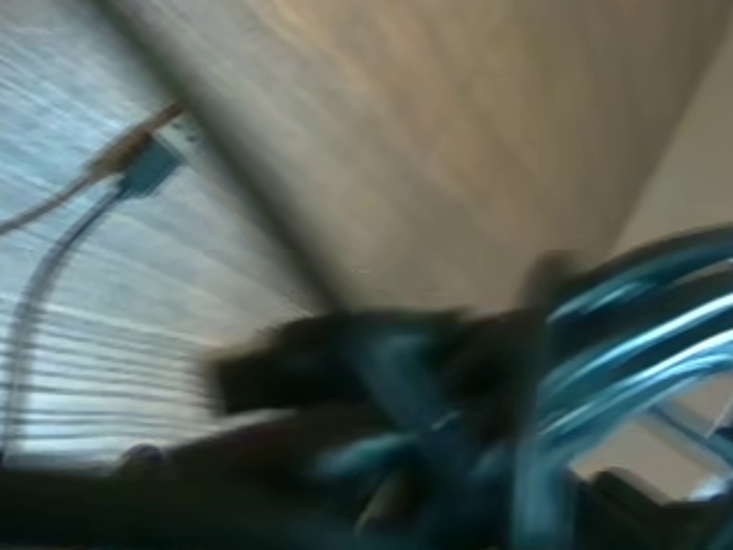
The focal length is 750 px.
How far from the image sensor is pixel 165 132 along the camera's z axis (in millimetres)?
244

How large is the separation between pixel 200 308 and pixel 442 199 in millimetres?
176

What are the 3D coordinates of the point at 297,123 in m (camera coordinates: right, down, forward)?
(-0.028, -0.060, 0.294)

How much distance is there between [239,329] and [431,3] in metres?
0.17

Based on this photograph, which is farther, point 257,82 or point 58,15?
point 257,82

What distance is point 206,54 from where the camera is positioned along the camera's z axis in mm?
243

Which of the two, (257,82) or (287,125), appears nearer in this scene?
(257,82)

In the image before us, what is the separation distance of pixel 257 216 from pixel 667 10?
1.468 feet

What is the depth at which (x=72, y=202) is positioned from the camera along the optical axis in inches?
8.97

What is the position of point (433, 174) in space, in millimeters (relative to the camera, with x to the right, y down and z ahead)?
(36, -54, 403)

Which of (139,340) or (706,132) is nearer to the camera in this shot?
(139,340)

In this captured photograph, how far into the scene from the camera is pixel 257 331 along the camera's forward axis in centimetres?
33.9

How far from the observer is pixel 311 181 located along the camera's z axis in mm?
320

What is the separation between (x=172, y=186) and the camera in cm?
25.7

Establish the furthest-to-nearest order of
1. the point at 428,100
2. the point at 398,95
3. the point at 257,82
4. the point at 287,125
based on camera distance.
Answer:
1. the point at 428,100
2. the point at 398,95
3. the point at 287,125
4. the point at 257,82

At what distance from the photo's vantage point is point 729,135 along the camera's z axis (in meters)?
0.77

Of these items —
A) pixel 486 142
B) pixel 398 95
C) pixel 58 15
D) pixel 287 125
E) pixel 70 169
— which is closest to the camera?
pixel 58 15

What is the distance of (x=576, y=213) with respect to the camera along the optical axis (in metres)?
0.64

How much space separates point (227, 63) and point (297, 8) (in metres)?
0.04

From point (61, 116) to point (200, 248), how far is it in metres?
0.08

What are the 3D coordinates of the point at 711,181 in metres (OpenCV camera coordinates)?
(0.356, -0.097, 0.774)

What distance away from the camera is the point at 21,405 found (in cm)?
24.8

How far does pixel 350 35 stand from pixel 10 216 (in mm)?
150
